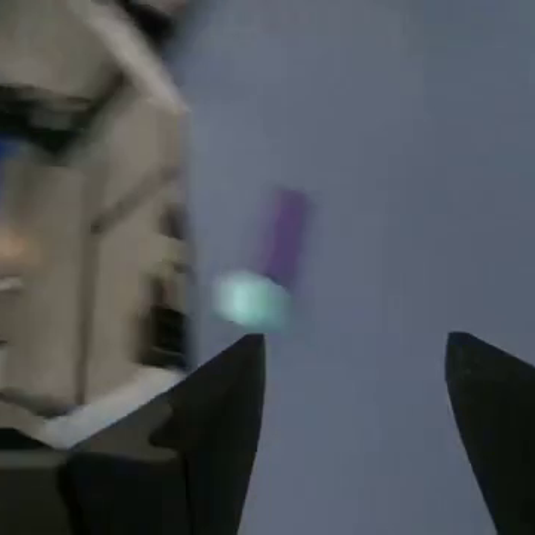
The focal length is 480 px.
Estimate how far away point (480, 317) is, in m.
0.267
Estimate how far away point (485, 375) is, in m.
0.085
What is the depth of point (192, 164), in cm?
50.8
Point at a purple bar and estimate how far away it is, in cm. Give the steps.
Location: (286, 232)
Opposite edges: (276, 281), (295, 190)
Size in the image = √((295 - 276)² + (281 - 190)²) = 93 px
Actual size ≈ 7.5 cm
Distance from the camera = focal length · actual size / size in the image = 480 · 7.5 / 93 = 38.7 cm
